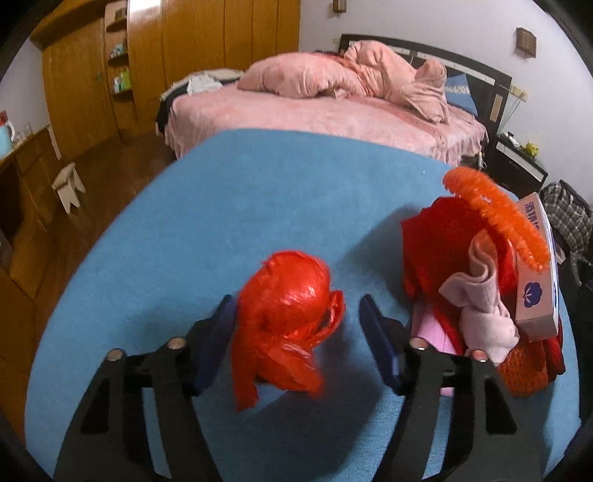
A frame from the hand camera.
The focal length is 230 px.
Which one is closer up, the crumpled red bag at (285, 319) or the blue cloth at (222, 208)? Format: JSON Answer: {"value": "crumpled red bag"}
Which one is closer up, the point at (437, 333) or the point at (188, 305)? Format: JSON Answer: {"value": "point at (437, 333)"}
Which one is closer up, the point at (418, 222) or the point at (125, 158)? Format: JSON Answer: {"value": "point at (418, 222)"}
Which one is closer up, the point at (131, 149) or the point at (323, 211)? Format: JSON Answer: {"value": "point at (323, 211)"}
